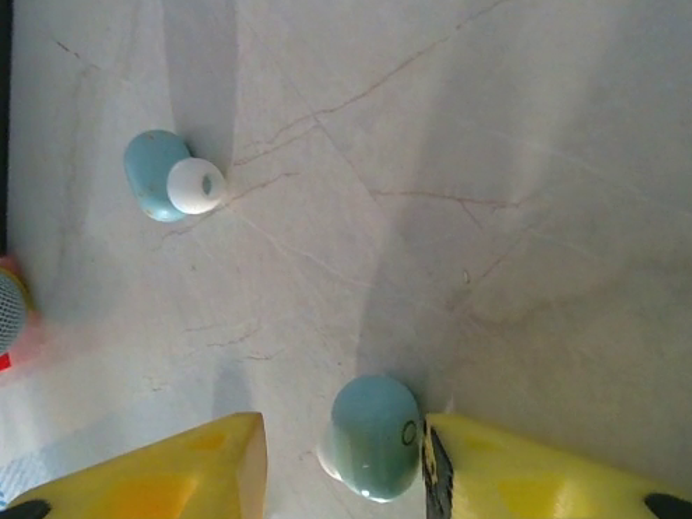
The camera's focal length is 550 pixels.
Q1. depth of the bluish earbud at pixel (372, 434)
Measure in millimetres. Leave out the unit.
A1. 97

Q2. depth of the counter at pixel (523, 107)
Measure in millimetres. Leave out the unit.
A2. 70

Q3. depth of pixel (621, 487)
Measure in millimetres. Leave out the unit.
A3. 67

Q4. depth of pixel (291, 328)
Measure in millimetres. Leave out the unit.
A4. 120

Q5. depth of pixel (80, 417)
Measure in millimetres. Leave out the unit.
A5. 271

